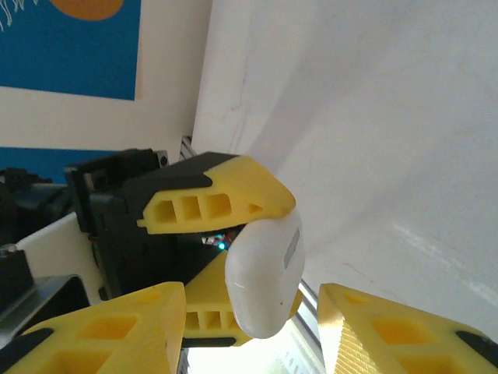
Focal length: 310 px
Looking down the gripper's axis, how far ahead of the tips is the case @ (266, 276)? Tell me briefly.
=> Estimated 0.4 in.
how much to nudge the hand left or right for the case @ (266, 276)
Tell me briefly.
=> Probably 0.2 in to the right.
